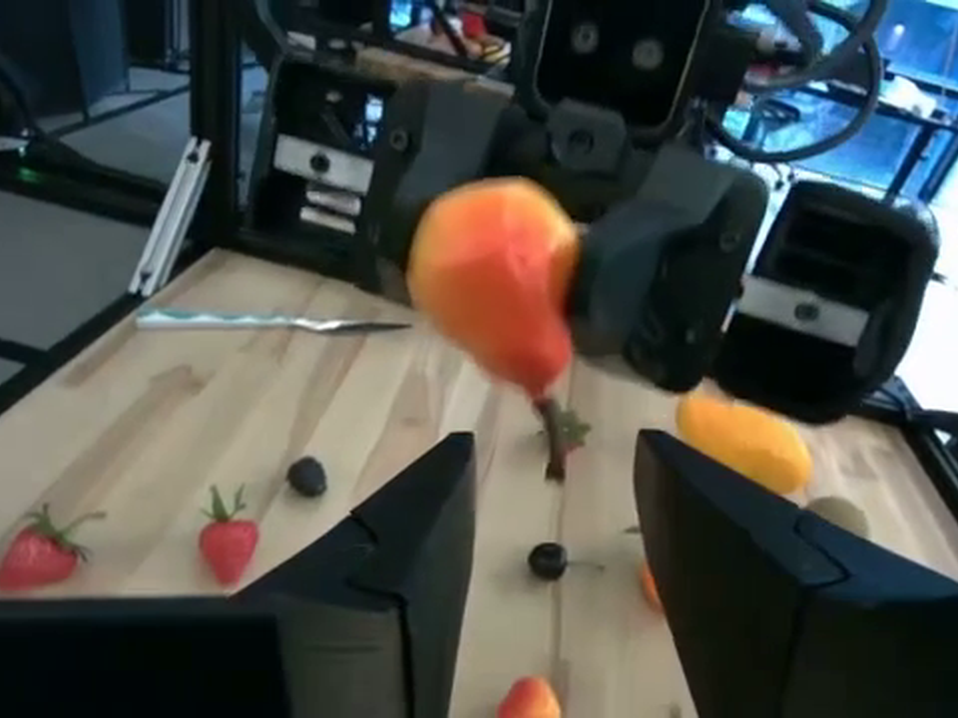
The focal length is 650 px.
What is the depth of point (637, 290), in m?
0.121
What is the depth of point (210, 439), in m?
0.441
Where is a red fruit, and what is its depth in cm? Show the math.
Location: (228, 537)
Opposite edges: (200, 536), (258, 536)
Span in pixels = 258 − 200 = 58 px
Actual span ≈ 3.0 cm
Distance = focal length × actual span / span in pixels = 650 × 3.0 / 58 = 33.6 cm
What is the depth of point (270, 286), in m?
0.615
